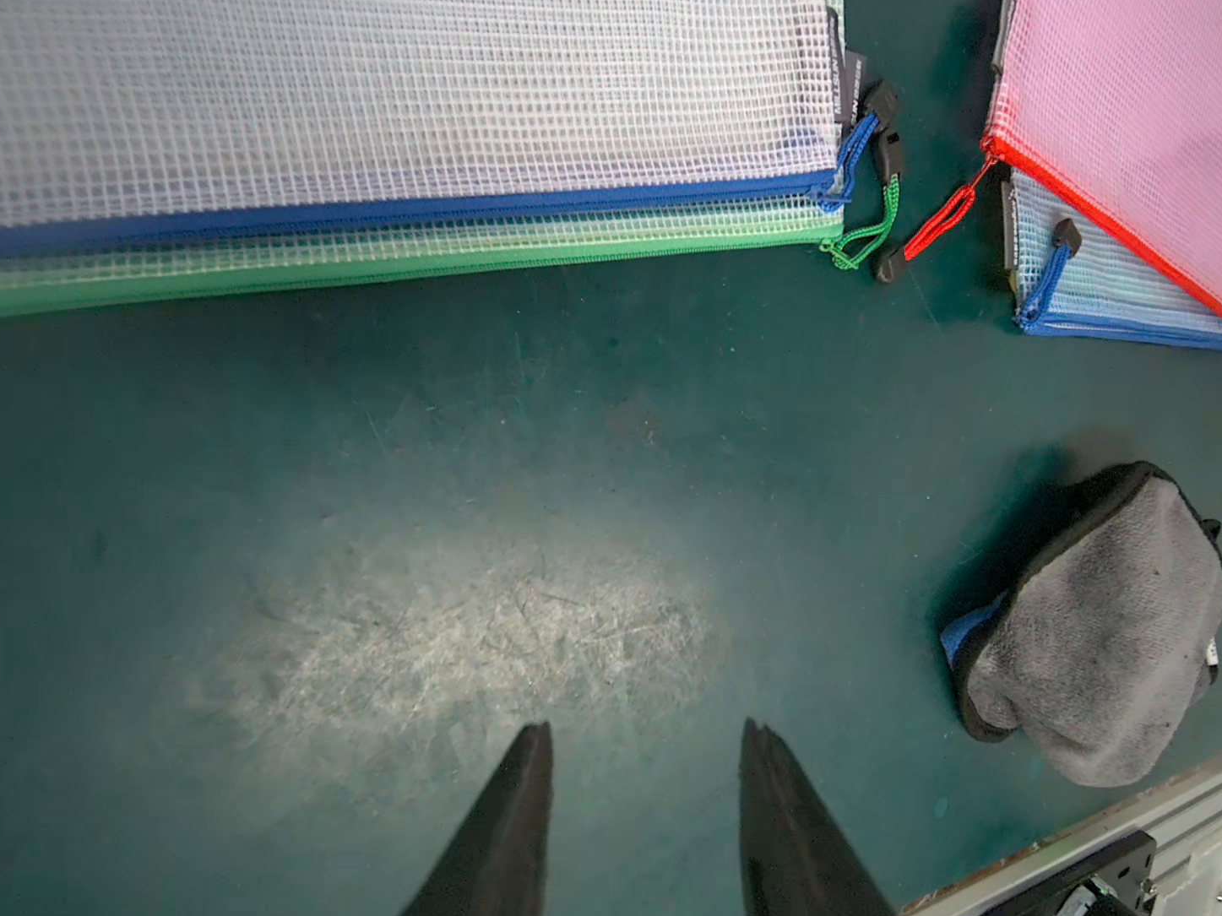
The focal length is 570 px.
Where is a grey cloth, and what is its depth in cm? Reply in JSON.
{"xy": [1087, 667], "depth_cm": 28.2}
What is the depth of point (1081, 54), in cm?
24.5
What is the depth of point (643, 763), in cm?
22.2
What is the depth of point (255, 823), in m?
0.166
